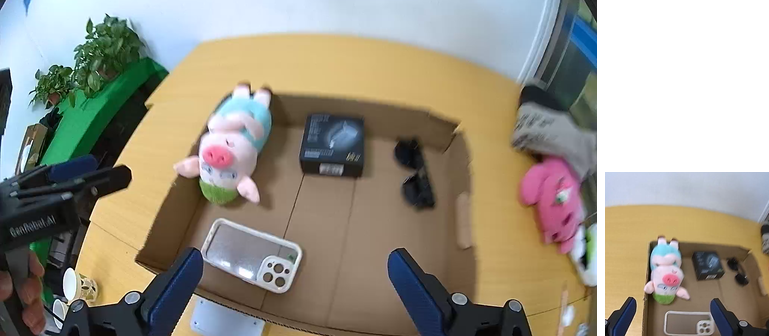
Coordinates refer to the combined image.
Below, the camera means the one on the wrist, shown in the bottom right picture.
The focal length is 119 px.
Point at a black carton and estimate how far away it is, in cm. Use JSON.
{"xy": [708, 266], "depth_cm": 40.4}
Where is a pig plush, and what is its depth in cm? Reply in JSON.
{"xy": [666, 274], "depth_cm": 30.4}
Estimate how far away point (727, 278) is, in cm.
43.8
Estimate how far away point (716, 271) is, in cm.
39.6
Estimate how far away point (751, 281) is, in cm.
43.3
